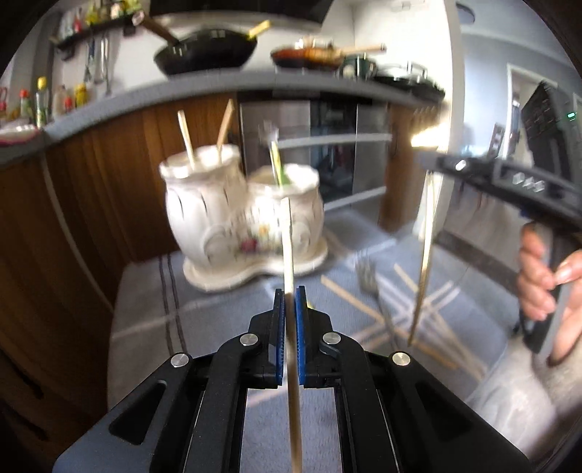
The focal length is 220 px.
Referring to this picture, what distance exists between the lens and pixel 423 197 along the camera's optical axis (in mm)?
1122

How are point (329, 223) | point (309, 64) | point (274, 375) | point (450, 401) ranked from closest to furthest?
point (450, 401) → point (274, 375) → point (329, 223) → point (309, 64)

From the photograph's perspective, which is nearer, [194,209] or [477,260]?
[194,209]

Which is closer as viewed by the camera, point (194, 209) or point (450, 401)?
point (450, 401)

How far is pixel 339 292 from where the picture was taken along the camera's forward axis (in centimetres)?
25.3

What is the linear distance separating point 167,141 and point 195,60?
319 mm

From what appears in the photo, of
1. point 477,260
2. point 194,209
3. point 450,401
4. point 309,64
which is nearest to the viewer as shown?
point 450,401

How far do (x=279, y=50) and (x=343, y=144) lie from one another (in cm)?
50.1

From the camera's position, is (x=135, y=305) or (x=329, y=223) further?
(x=329, y=223)

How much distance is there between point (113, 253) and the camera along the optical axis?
0.413 m

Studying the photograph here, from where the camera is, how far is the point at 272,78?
412 millimetres

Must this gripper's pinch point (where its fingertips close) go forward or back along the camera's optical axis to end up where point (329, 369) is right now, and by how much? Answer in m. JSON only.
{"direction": "back", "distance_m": 0.063}

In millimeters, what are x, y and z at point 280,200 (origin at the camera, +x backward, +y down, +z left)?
(-216, -39, 11)

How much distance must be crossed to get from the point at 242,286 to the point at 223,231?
8.9 centimetres

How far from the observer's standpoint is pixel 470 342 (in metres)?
0.167

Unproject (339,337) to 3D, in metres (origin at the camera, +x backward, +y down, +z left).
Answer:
(-0.080, 0.037, -0.019)

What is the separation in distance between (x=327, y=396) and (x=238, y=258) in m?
0.164

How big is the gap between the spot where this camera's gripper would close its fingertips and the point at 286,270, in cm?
1.8

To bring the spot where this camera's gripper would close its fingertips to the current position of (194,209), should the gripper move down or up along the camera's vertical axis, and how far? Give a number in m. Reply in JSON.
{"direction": "up", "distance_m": 0.063}

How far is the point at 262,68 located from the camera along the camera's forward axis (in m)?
0.869

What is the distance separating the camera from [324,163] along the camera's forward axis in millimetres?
649

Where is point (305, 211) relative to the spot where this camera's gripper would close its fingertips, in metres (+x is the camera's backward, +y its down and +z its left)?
(-0.093, -0.063, -0.014)

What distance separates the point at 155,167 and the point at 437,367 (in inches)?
22.30

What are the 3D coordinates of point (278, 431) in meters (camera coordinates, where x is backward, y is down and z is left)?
(-0.127, 0.148, 0.010)

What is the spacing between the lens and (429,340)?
7.21 inches

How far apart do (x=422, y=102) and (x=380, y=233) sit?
0.849 metres

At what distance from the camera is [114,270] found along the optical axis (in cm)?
42.8
